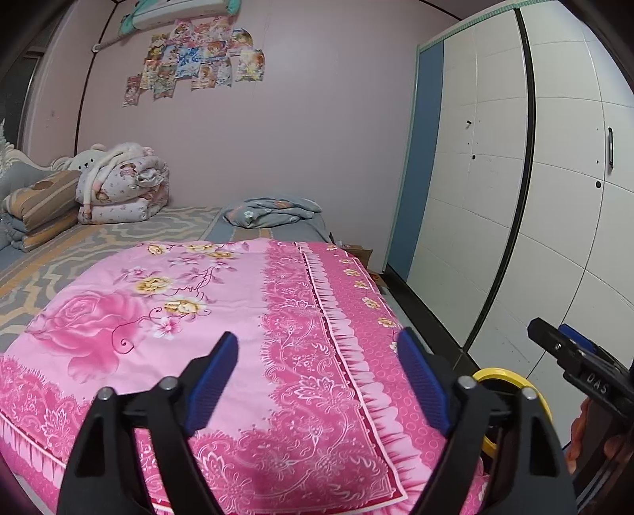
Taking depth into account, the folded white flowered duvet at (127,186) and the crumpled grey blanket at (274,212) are 90.6 cm apart.
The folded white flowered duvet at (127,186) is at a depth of 101.4 cm.
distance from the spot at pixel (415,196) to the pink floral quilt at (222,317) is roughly 156.1 cm
